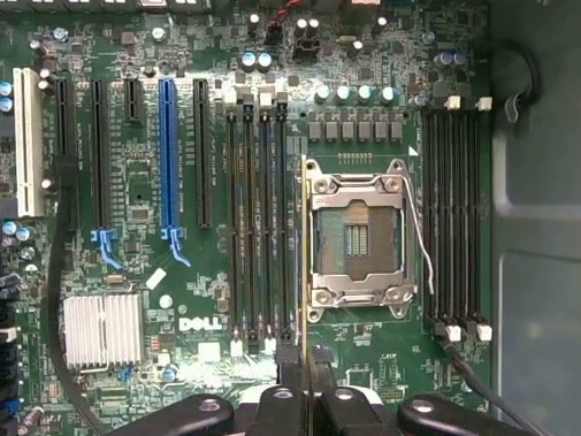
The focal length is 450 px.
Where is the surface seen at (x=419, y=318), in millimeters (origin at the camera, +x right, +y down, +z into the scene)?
(84, 65, 298)

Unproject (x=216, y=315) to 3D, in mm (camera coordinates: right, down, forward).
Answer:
(-46, 62, 283)

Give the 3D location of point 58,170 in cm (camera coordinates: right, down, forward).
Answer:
(-12.8, -2.6, 24.4)

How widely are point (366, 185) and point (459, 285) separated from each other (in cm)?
8.9

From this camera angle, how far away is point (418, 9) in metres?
0.29

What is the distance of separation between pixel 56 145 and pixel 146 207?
0.07 metres

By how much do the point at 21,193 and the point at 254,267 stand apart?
143mm

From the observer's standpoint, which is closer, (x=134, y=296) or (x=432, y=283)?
(x=134, y=296)

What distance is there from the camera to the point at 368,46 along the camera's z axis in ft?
0.95

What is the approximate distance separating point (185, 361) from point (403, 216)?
0.541 ft

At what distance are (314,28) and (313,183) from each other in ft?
0.31

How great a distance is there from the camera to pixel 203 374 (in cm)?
28.3

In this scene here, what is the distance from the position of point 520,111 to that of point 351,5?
0.12 m

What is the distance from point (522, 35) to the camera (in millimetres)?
269

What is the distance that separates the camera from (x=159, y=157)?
27.7 cm

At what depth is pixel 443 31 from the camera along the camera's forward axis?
0.30 meters

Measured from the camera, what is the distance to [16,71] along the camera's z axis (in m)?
0.25

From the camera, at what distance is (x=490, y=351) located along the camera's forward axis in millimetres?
303

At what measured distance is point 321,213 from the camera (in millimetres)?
286
